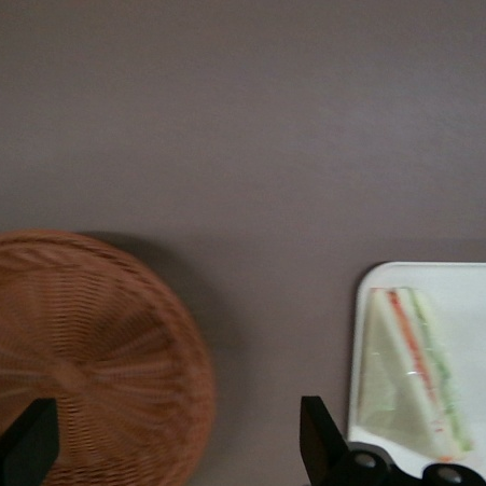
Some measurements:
To group a napkin with the triangular white-bread sandwich, which side of the photo, right or left, should it be placed on?
Answer: right
Suppose the left side of the image were blacked out. Would the triangular white-bread sandwich be hidden?
Answer: no
Suppose the image were accidentally flipped left-to-right. On which side of centre would the reddish-brown woven basket @ column 36, row 313 then be, right or left?
Answer: right
